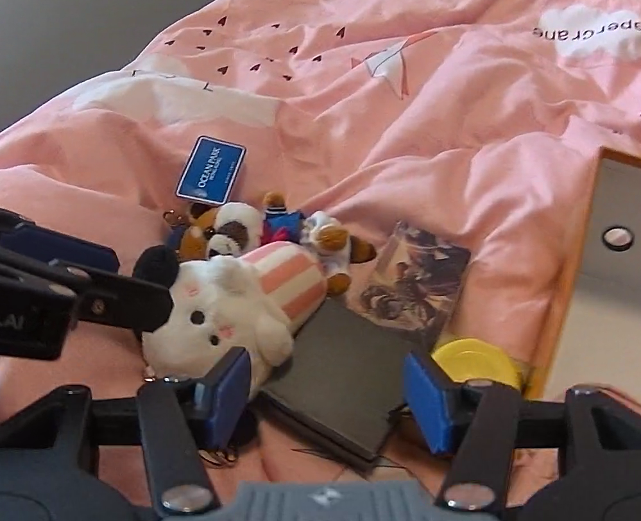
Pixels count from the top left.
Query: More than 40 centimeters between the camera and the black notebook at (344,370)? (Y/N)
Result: N
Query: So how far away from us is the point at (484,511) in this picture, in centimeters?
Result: Maybe 5 centimeters.
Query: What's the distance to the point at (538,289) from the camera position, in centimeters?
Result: Somewhere near 32 centimeters.
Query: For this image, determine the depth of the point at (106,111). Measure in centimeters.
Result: The point at (106,111) sits about 34 centimeters away.
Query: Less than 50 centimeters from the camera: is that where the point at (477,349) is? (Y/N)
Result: Y
